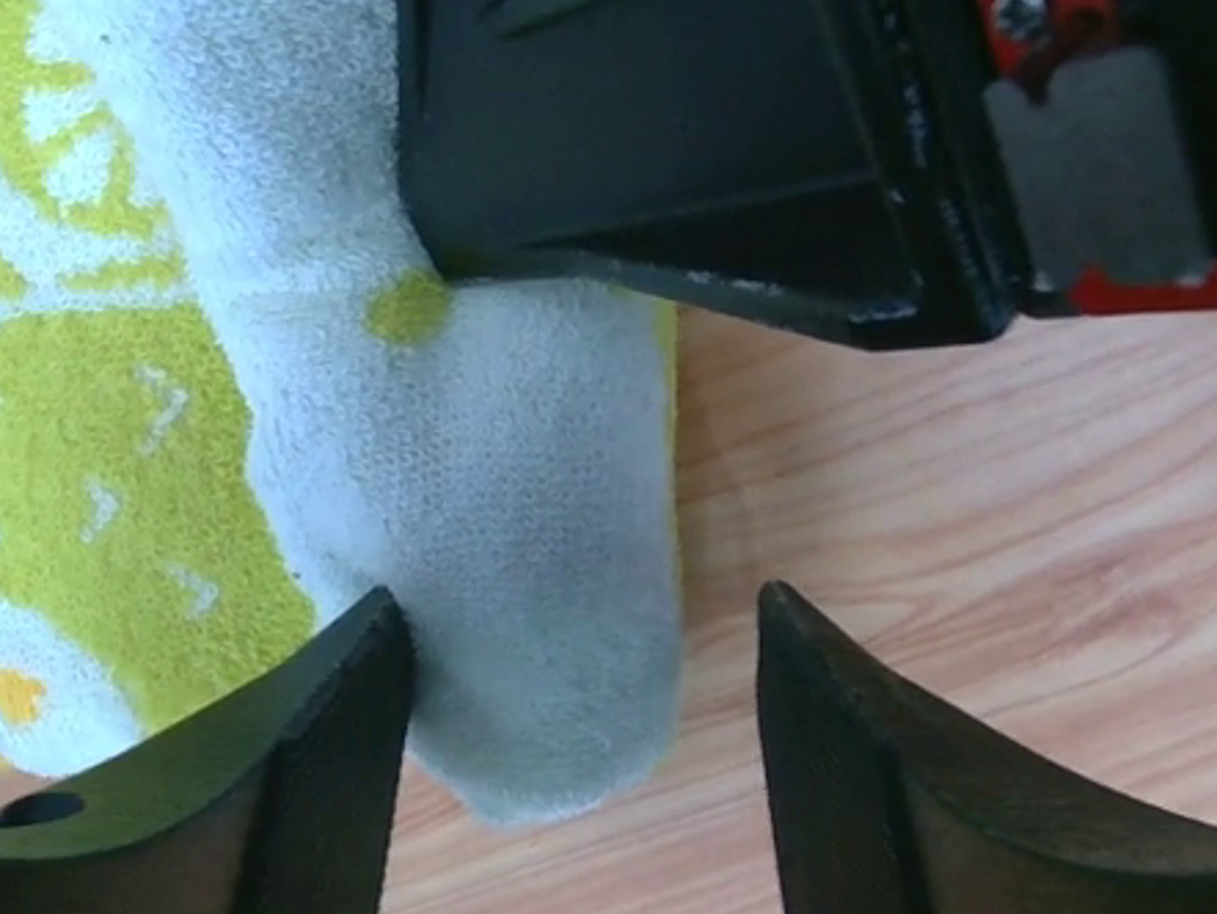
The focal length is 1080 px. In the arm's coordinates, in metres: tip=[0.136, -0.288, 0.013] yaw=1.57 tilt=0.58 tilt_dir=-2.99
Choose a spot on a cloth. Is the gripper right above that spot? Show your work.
Cloth: at (94, 381)
Spot straight below the gripper: (585, 620)
Error right in the picture ≈ -0.063 m
Error up in the picture ≈ 0.033 m
Picture right, in the arm's axes = (cos(yaw), sin(yaw)) = (cos(1.57), sin(1.57)) = (0.001, 1.000)
Picture up, in the arm's axes = (-sin(yaw), cos(yaw)) = (-1.000, 0.001)
Move = error right × picture right + error up × picture up = -0.063 × (0.001, 1.000) + 0.033 × (-1.000, 0.001) = (-0.033, -0.063) m
Goal = tip + move = (0.136, -0.288) + (-0.033, -0.063) = (0.103, -0.351) m
Length of the move = √((-0.033)² + (-0.063)²) = 0.071 m
Lined up (within 0.02 m)? 0.071 ≥ 0.02, so no
